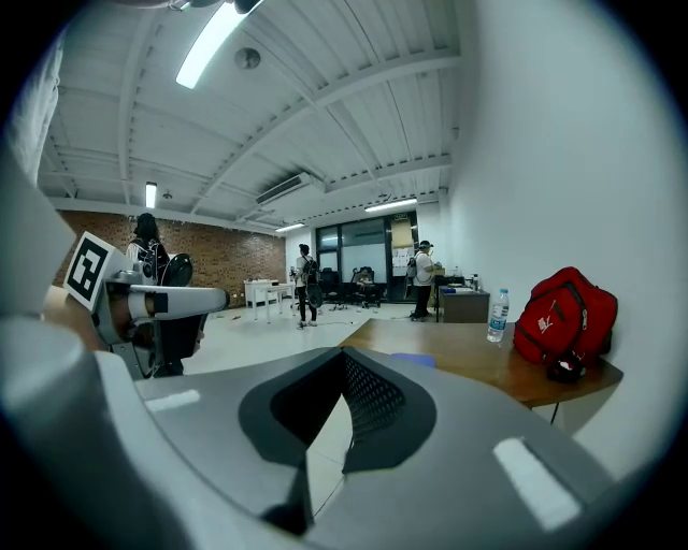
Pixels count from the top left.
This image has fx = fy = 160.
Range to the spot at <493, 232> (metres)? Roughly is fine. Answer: Maybe 1.12 m.
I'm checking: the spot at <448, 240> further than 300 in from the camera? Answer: No
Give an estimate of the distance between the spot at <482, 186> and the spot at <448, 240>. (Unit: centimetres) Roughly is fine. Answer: I get 215 cm.
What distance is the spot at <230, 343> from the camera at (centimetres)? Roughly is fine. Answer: Estimated at 208 cm.
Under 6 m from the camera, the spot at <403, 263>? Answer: Yes
